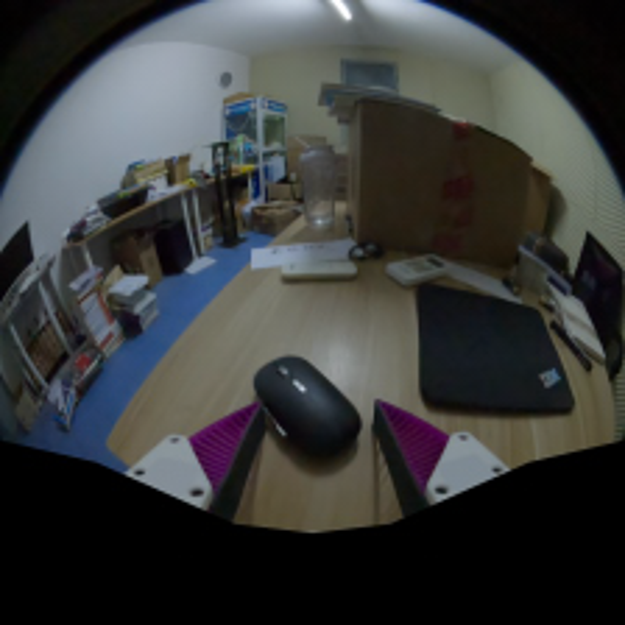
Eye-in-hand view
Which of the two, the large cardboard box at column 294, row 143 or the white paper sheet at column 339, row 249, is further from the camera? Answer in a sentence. Of the large cardboard box at column 294, row 143 and the white paper sheet at column 339, row 249, the one with the larger depth is the large cardboard box.
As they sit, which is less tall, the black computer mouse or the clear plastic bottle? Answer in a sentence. Of the black computer mouse and the clear plastic bottle, the black computer mouse is less tall.
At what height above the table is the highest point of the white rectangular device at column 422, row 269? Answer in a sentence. The top of the white rectangular device at column 422, row 269 is 1.8 centimetres above the table.
